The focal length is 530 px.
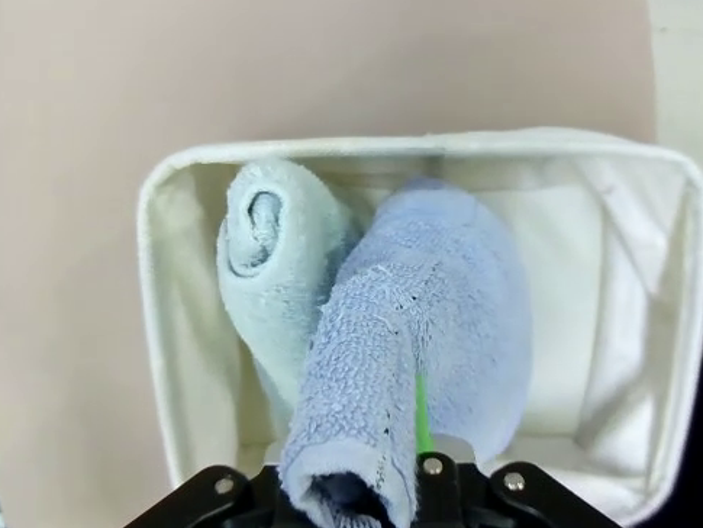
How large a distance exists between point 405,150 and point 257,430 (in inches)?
9.28

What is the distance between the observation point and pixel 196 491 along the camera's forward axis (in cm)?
9.7

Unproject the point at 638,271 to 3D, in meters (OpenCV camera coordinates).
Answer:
(0.187, 0.006, 0.310)

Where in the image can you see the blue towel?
[418, 330]

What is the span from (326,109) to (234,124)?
0.064 metres

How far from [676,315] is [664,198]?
0.070 m

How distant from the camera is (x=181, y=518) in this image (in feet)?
0.293

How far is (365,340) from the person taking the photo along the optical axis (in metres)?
0.115

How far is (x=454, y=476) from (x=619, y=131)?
321mm

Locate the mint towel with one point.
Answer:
(264,256)

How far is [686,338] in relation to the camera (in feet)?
0.832

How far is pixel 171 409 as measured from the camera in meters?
0.234

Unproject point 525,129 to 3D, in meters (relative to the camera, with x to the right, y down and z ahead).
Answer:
(0.117, -0.091, 0.336)

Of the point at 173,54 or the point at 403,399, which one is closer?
the point at 403,399

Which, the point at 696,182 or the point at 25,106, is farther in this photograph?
the point at 25,106

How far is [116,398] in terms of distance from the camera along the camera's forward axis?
38.3 cm

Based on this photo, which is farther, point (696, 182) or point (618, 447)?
point (618, 447)

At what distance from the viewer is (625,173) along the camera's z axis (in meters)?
0.276

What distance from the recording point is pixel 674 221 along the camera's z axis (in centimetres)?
26.2
